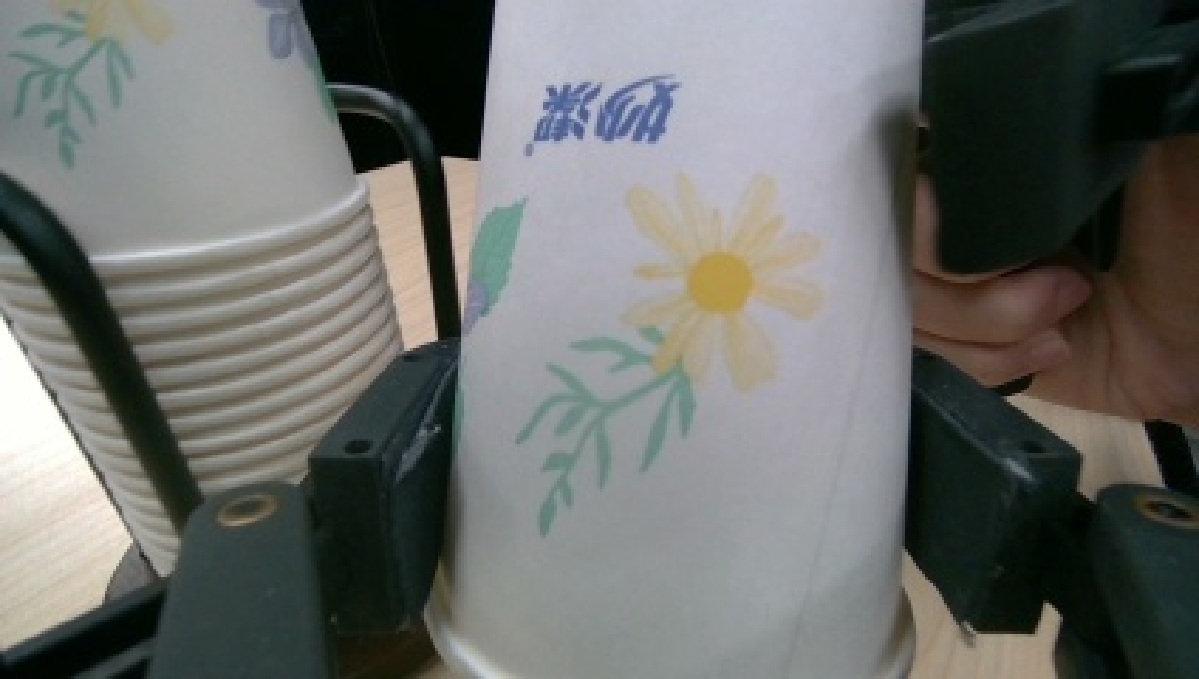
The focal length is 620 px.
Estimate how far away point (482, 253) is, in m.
0.066
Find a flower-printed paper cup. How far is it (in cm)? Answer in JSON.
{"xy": [677, 530], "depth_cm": 5.6}
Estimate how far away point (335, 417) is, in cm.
13.5
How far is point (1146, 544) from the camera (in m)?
0.049
